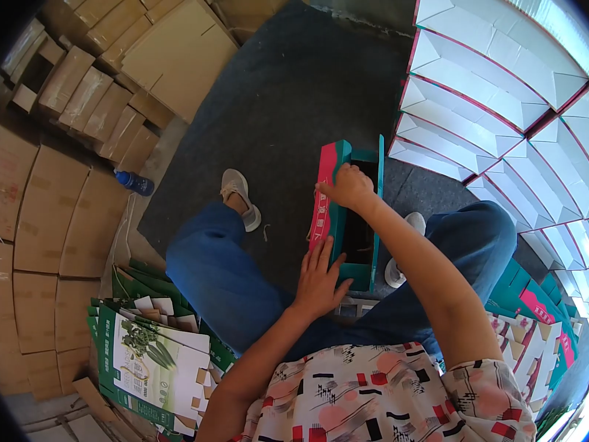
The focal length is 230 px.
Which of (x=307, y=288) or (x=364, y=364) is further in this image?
(x=307, y=288)

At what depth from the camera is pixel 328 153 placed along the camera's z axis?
0.510 metres

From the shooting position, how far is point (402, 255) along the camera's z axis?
28.6cm

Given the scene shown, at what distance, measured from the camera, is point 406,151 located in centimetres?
68.8

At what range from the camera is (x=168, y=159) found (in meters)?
0.926

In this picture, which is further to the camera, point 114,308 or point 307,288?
point 114,308

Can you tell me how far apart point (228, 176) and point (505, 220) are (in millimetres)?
811

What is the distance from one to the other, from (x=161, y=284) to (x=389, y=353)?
791mm

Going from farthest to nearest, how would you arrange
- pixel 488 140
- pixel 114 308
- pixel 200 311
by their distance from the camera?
pixel 114 308, pixel 488 140, pixel 200 311

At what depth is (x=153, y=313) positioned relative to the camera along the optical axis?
59.7 cm

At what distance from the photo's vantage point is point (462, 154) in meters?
0.536

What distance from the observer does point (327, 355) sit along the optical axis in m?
0.291

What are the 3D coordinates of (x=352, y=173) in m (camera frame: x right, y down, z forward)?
(0.103, -0.085, 0.393)

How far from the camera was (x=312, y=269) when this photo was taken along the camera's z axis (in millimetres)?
425

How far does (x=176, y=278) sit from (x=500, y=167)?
882mm

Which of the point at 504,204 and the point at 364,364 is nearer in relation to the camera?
the point at 364,364

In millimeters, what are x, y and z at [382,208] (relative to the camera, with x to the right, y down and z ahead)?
(132, -20, 323)

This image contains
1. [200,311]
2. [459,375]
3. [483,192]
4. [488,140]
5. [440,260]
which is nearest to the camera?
[459,375]

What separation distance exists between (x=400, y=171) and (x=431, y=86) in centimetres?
39.5

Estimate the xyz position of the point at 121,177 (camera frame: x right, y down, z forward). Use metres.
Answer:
(-0.713, -0.184, 0.718)

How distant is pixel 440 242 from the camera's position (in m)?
0.345

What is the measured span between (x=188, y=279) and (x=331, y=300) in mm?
257

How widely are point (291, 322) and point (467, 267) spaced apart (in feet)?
1.023
